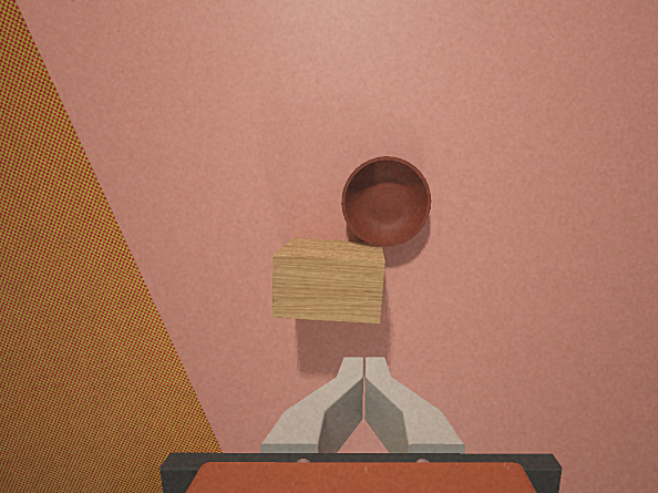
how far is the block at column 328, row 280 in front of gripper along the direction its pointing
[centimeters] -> 9.1
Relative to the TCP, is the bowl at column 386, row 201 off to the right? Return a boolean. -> true
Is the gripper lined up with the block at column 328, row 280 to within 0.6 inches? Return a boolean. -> false
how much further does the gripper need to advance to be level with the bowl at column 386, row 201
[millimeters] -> 155
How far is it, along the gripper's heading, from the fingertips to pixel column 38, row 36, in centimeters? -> 15.6
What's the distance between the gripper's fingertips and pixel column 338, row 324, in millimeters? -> 170
